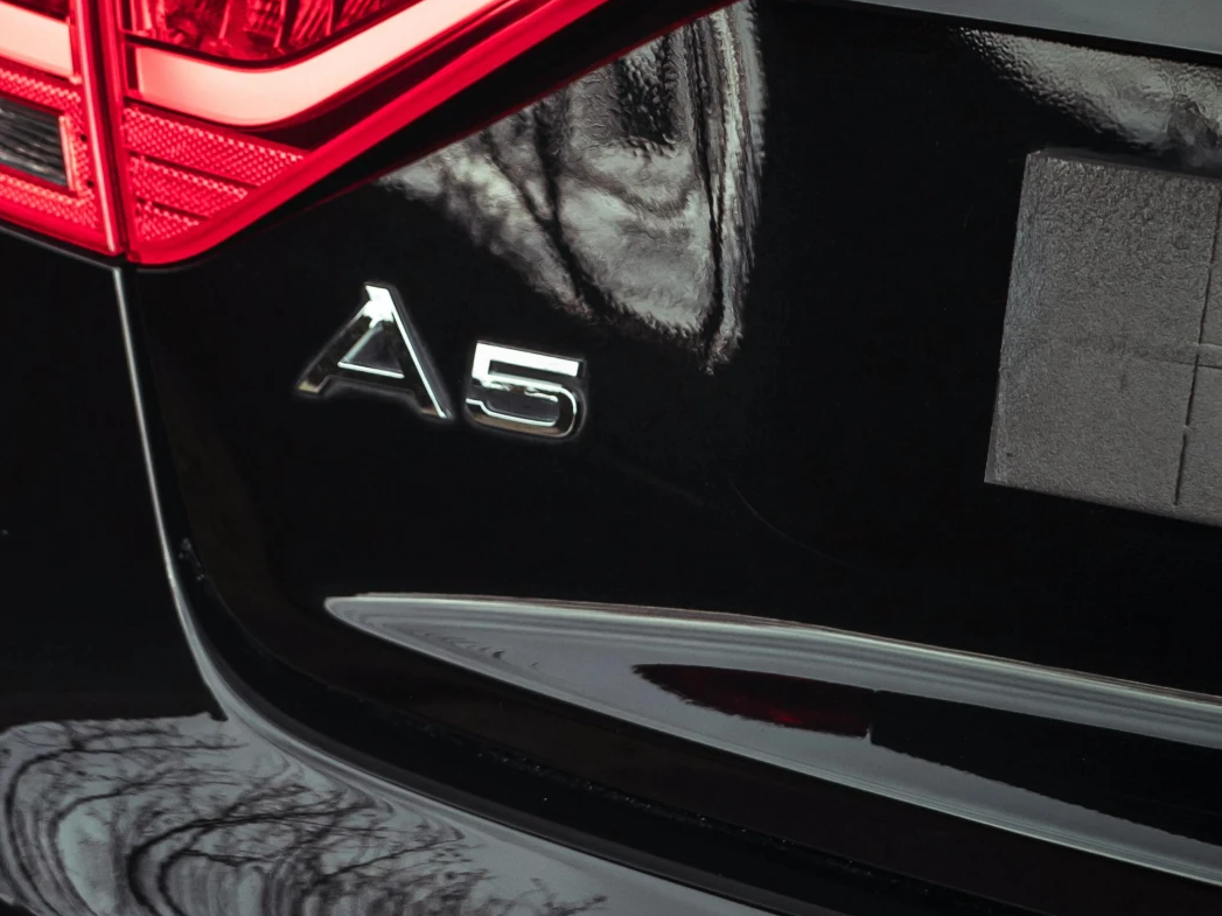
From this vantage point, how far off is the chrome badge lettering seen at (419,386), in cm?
159.8

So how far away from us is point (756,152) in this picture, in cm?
150.9

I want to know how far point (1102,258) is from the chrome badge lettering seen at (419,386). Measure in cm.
29.1

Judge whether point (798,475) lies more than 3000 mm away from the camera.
no

